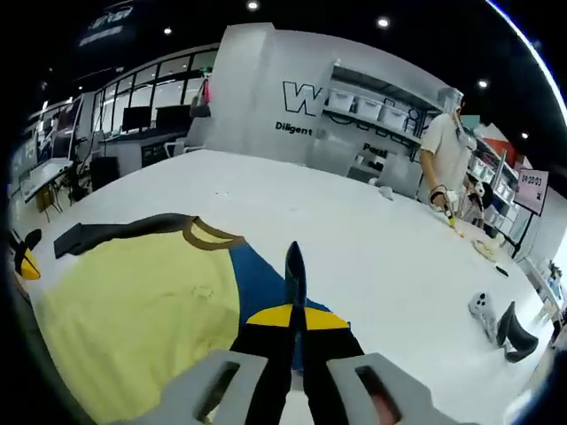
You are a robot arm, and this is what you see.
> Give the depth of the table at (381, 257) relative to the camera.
About 1.3 feet.
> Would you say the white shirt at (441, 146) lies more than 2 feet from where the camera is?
Yes.
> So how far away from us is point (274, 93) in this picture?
About 7.2 feet.
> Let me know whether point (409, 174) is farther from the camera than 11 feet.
No.
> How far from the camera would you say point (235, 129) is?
About 7.7 feet.
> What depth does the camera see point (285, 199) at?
About 1.9 feet.
